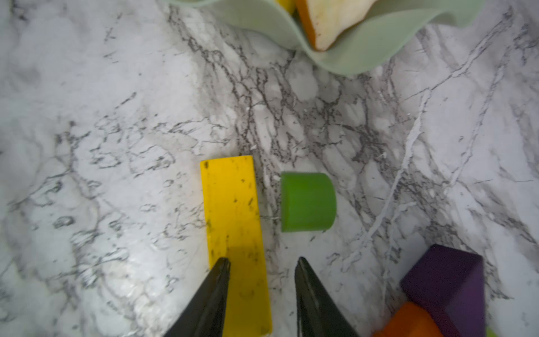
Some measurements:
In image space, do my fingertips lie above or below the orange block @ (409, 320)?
Above
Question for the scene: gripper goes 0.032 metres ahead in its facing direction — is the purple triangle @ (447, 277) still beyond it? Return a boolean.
False
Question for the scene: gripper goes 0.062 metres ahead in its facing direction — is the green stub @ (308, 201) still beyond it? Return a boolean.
False
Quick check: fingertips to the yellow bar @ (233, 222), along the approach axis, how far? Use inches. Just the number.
0.6
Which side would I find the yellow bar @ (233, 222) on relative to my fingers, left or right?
left
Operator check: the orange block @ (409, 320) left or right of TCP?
right
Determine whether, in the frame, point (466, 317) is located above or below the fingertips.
Below
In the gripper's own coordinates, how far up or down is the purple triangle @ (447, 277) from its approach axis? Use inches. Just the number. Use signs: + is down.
0.9
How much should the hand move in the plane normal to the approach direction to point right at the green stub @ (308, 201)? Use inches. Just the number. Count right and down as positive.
1.0, -0.8
